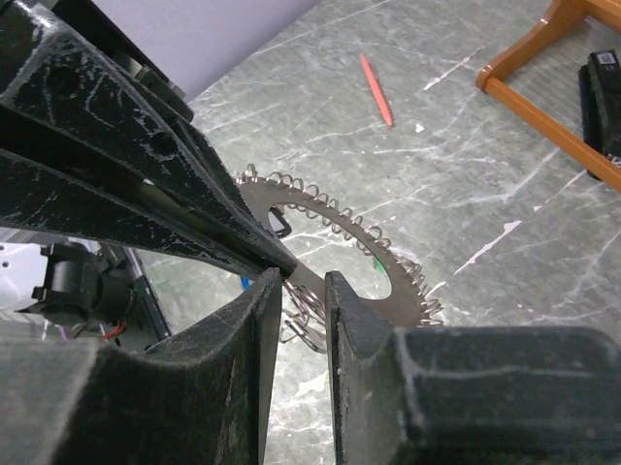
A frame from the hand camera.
Could you figure out which of the spot at (38,228) and the spot at (221,243) is farther away?
1: the spot at (221,243)
2: the spot at (38,228)
Answer:
1
In the actual world, the spot at (245,104) is how far from the spot at (471,252)?
1: 13.6cm
2: 23.8cm
3: 73.6cm
4: 41.9cm
Answer:
4
Does the camera see the spot at (96,284) from a shorter distance than the spot at (245,104)?
1: No
2: Yes
Answer:
2
Let me know the depth of the spot at (276,403).
1: 44.3cm
2: 22.9cm
Answer:
1
Depth of the spot at (597,16) from the viewer?
1: 49.9cm
2: 82.2cm
Answer:
1
depth from camera for the spot at (471,252)
1: 44.4cm
2: 323.0cm
3: 86.0cm
4: 166.6cm
Answer:
1
If you stretched a string from the spot at (221,243) straight to the spot at (597,16), how long would it be?
1: 60.9cm
2: 41.1cm
Answer:
1
